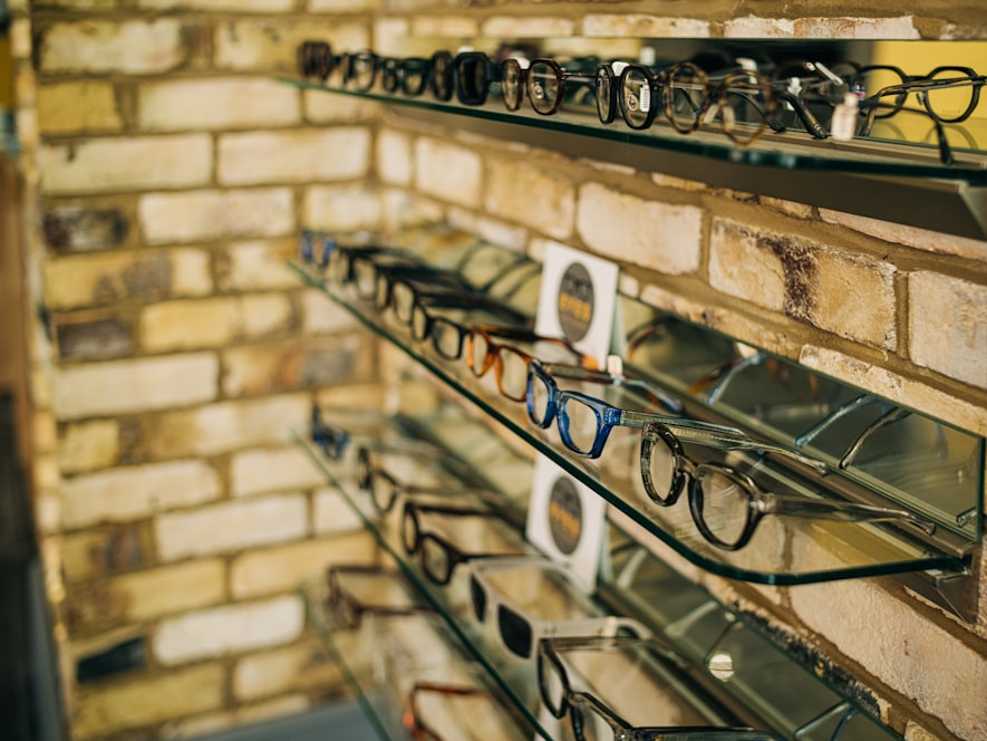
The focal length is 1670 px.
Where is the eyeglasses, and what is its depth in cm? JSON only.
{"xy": [737, 494], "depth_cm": 93.7}
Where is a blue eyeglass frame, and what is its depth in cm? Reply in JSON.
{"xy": [600, 406], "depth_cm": 103.3}
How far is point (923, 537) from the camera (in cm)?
94.2
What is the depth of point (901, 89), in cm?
94.2
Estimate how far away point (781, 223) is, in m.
1.07
